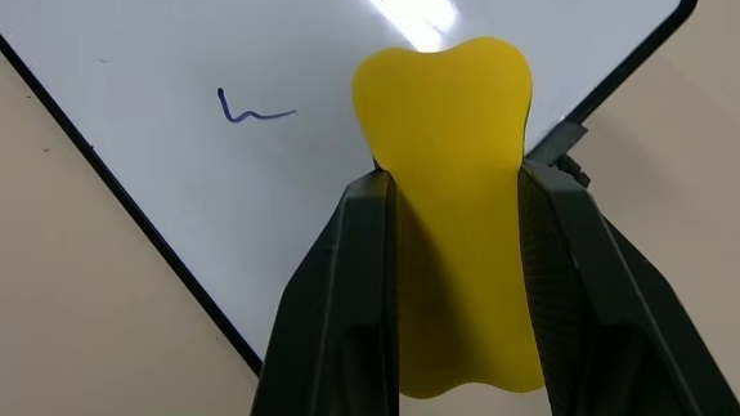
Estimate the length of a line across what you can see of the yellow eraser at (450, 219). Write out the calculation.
Actual size ≈ 6.6 cm
Opposite edges: (439, 52), (461, 384)
Size in the image = √((461 − 439)² + (384 − 52)²) = 333 px
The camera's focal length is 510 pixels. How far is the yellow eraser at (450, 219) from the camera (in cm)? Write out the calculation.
Distance from the camera = focal length × actual size / size in the image = 510 × 6.6 / 333 = 10.1 cm
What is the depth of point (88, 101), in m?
0.169
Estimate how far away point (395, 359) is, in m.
0.071
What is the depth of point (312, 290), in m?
0.066
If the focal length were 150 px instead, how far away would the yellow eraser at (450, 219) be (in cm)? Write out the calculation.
Distance from the camera = focal length × actual size / size in the image = 150 × 6.6 / 333 = 3.0 cm
